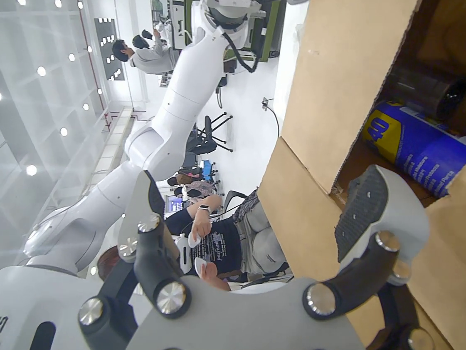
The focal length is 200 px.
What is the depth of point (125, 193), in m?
0.458
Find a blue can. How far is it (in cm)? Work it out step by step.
Pixel: (420, 145)
Opposite edges: (399, 168), (432, 120)
Size in pixels = √((432 - 399)² + (168 - 120)²) = 58 px
Physical size ≈ 5.8 cm
Depth = focal length × physical size / size in pixels = 200 × 5.8 / 58 = 20.0 cm
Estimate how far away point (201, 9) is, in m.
0.287
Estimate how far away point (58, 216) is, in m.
0.421
